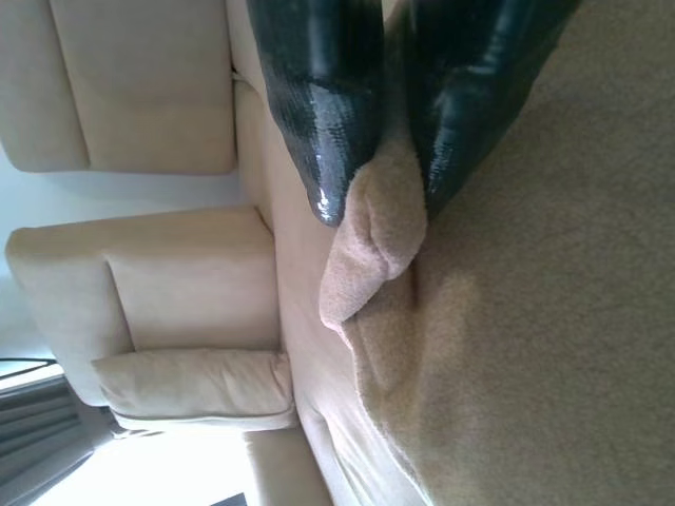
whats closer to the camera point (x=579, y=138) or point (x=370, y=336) In this photo, of point (x=579, y=138) and point (x=370, y=336), the one closer to the camera is point (x=579, y=138).
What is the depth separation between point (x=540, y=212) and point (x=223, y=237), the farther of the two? With point (x=540, y=212) set to zero depth, point (x=223, y=237) sits at 81.9 cm.
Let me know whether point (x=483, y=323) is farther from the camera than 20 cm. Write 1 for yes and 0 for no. 0
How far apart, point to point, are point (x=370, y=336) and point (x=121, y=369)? Going straight from point (x=370, y=336) to point (x=121, y=369) covers 105.8 cm.
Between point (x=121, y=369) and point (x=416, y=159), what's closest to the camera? Checking point (x=121, y=369) against point (x=416, y=159), the one with less depth is point (x=416, y=159).
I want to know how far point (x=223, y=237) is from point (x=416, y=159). The vector from point (x=223, y=237) to point (x=416, y=159) has a length of 87.3 cm.
